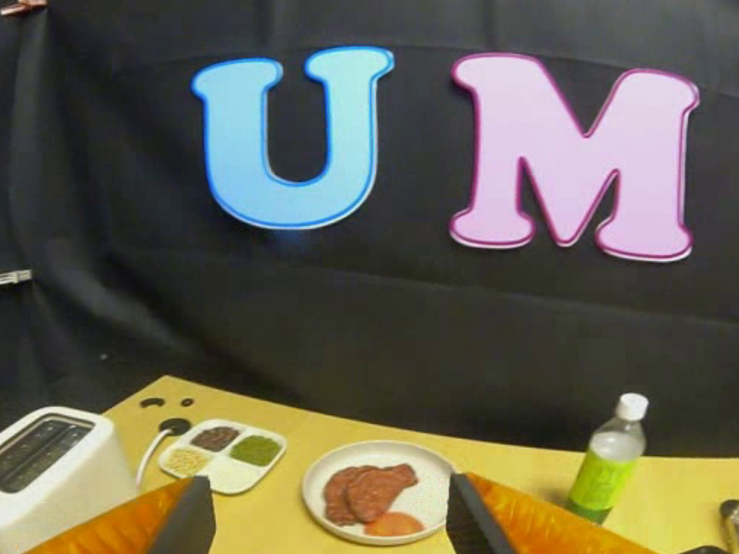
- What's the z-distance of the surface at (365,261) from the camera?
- 27.1 in from the camera.
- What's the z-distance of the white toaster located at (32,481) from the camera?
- 11.7 in from the camera.
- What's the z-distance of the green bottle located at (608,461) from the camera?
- 15.7 in from the camera.
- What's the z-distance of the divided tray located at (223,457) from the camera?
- 22.7 in from the camera.
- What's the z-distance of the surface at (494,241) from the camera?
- 24.7 in from the camera.
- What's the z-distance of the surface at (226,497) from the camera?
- 20.3 in from the camera.
